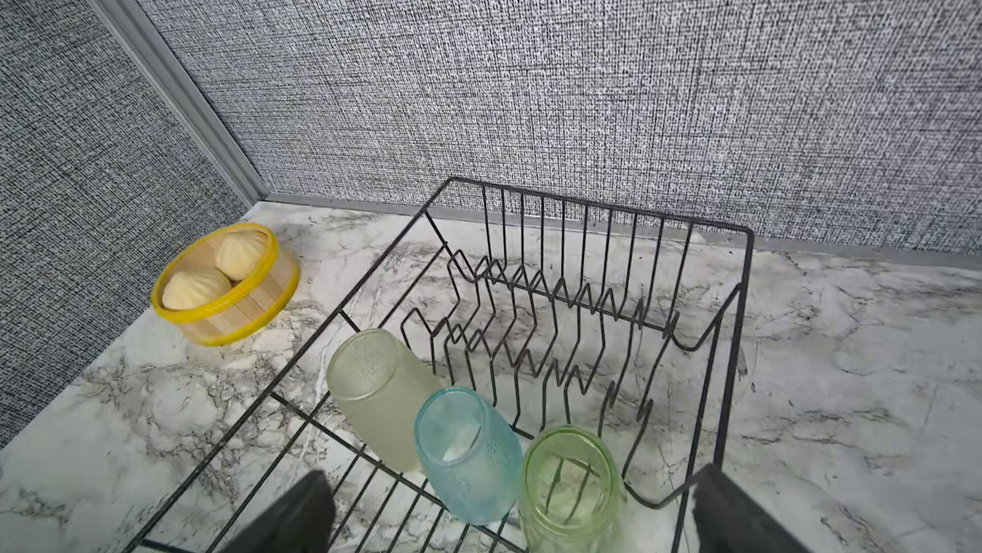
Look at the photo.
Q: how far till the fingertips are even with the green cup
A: 91 mm.
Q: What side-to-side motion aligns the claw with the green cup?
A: Right: 41 mm.
